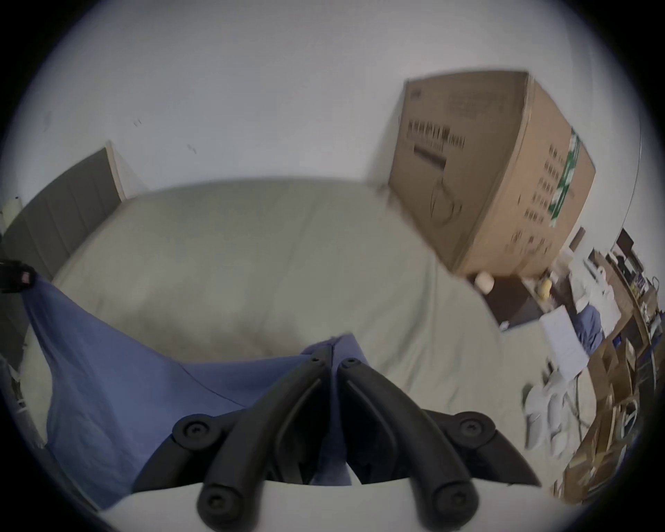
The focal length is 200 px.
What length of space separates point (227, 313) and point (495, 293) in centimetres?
60.6

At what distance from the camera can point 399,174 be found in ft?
2.41

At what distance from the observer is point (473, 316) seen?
33.7 cm

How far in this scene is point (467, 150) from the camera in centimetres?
33.9

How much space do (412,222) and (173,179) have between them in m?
1.12

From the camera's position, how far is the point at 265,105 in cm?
59.5

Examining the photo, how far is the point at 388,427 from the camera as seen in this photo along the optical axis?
0.158ft

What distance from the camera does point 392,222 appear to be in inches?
22.70

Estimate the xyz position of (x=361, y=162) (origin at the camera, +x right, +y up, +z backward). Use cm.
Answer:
(13.3, 47.2, -80.9)

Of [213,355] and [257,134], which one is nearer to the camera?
[213,355]

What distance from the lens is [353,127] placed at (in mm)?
699

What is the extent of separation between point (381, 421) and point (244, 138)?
95.4cm

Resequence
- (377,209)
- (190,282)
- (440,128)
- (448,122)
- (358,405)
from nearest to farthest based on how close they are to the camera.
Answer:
1. (358,405)
2. (190,282)
3. (448,122)
4. (440,128)
5. (377,209)

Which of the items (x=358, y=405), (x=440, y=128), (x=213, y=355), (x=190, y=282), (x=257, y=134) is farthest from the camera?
(x=257, y=134)

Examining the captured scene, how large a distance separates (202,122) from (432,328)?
1084 millimetres

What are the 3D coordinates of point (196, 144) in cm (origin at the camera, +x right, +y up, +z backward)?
(-61.6, 55.6, -64.6)

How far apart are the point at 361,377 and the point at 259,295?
0.29 meters

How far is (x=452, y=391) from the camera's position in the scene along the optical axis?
0.23 metres

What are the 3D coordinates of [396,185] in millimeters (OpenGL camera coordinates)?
(278, 349, -780)

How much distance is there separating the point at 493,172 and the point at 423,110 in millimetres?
404

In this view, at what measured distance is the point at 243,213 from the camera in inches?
21.25

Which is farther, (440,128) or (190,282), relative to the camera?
(440,128)

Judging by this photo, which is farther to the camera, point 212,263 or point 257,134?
point 257,134
